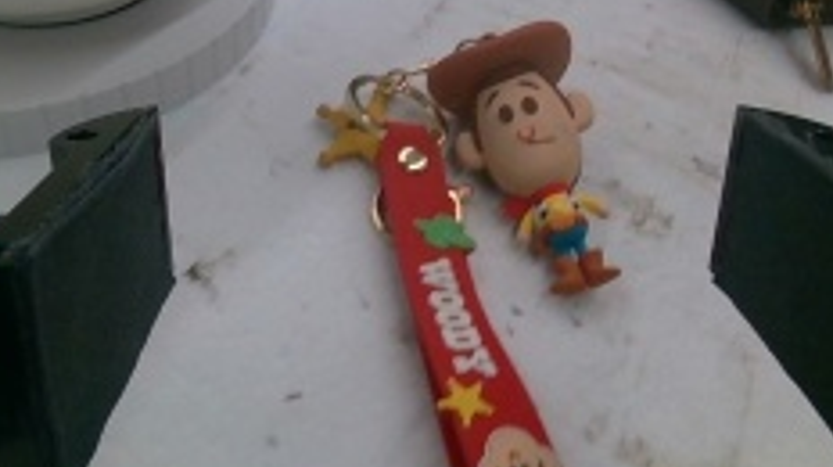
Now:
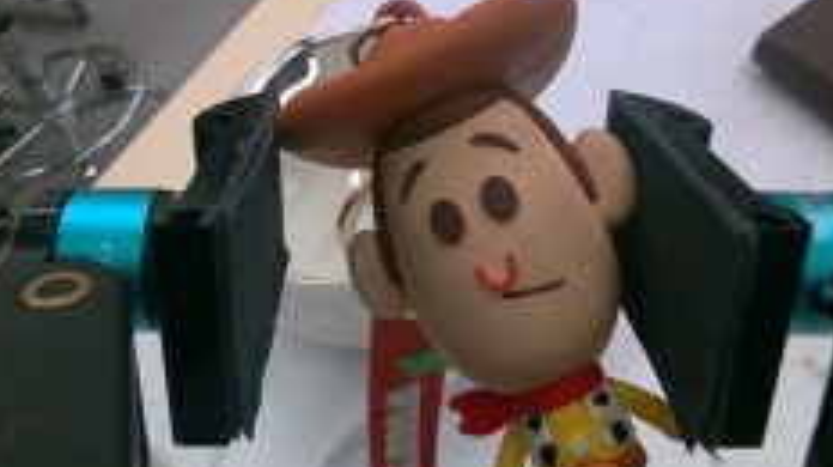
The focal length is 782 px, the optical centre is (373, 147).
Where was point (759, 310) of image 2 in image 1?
on the gripper
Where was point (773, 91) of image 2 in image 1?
out of view
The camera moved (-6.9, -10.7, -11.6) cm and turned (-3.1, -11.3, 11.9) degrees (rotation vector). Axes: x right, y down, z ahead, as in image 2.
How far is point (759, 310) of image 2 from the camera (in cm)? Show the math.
Match in image 1: it moves with the camera, so can't triangulate
Estimated depth ≈ 7.3 cm
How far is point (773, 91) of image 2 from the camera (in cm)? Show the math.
Match in image 1: out of view, so can't triangulate
Estimated depth ≈ 41.6 cm
